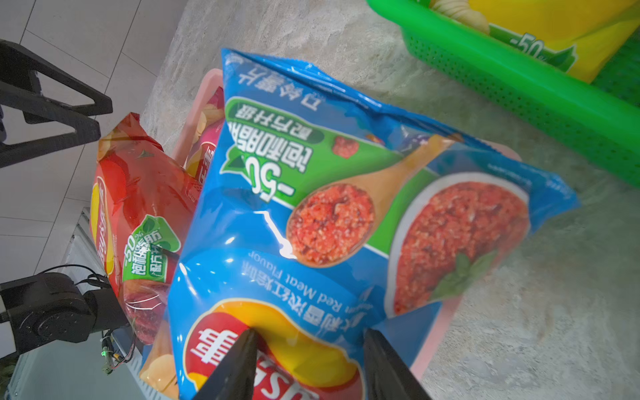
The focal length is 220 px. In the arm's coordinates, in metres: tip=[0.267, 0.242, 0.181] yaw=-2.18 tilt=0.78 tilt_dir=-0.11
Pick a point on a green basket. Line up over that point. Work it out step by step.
Green basket: pixel (536, 92)
Going straight down, the gripper lands at: (312, 338)
Offset right in the picture ≈ 0.116 m
Offset up in the picture ≈ 0.125 m
Picture right, in the arm's axes = (cos(yaw), sin(yaw)) = (cos(-2.18), sin(-2.18)) = (-0.572, -0.820)
Picture up, in the arm's axes = (-sin(yaw), cos(yaw)) = (0.820, -0.572)
Move = offset right · picture right + offset up · picture up = 0.116 · (-0.572, -0.820) + 0.125 · (0.820, -0.572) = (0.036, -0.167) m
Target = tip + move = (0.267, 0.242) + (0.036, -0.167) = (0.303, 0.075) m
Distance to move = √(0.036² + (-0.167)²) = 0.171 m
Lined up before moving (within 0.02 m)? 0.171 ≥ 0.02, so no
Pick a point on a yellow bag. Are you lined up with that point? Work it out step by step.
Yellow bag: pixel (572, 34)
Going straight down, the gripper lands at: (312, 338)
Offset right in the picture ≈ 0.144 m
Offset up in the picture ≈ 0.166 m
Picture right, in the arm's axes = (cos(yaw), sin(yaw)) = (cos(-2.18), sin(-2.18)) = (-0.572, -0.820)
Picture up, in the arm's axes = (-sin(yaw), cos(yaw)) = (0.820, -0.572)
Move = offset right · picture right + offset up · picture up = 0.144 · (-0.572, -0.820) + 0.166 · (0.820, -0.572) = (0.054, -0.213) m
Target = tip + move = (0.267, 0.242) + (0.054, -0.213) = (0.321, 0.029) m
Distance to move = √(0.054² + (-0.213)²) = 0.220 m
Lined up (within 0.02 m)? 0.220 ≥ 0.02, so no
